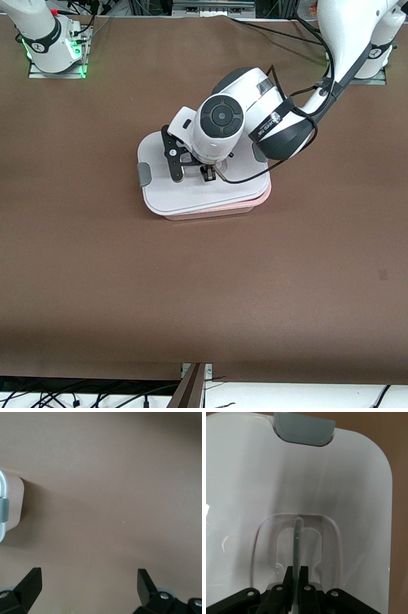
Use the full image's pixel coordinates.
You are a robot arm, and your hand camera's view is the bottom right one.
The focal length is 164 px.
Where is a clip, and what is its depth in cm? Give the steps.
Position in the image: (304, 429)
Edges: (274, 423), (332, 435)
Size in pixels = √((332 - 274)² + (435 - 423)²) = 59 px
True size ≈ 6.5 cm
Distance = focal length · true size / size in pixels = 164 · 6.5 / 59 = 18.1 cm
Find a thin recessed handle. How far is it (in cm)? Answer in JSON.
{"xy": [310, 543], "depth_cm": 20.0}
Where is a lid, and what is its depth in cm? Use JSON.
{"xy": [235, 496], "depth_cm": 17.8}
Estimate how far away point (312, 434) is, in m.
0.179
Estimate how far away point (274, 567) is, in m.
0.185
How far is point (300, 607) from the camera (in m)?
0.090
